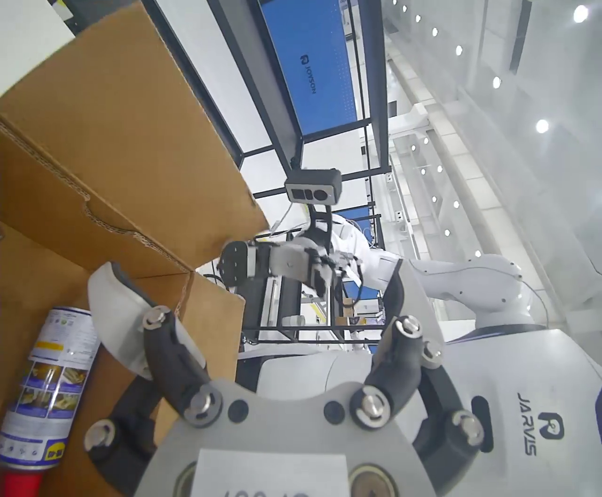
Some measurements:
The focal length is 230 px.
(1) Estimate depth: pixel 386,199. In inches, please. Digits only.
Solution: 196.5
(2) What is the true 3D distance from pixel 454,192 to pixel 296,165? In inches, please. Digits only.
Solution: 199.7
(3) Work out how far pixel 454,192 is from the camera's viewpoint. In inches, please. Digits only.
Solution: 178.5
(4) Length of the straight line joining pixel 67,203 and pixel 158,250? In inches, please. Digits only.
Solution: 3.6
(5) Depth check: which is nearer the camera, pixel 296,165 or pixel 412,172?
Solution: pixel 296,165
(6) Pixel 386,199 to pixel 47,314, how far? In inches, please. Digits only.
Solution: 216.6
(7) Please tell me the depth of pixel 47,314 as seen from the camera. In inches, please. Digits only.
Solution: 10.0
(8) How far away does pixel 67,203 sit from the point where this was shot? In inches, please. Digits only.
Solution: 7.8
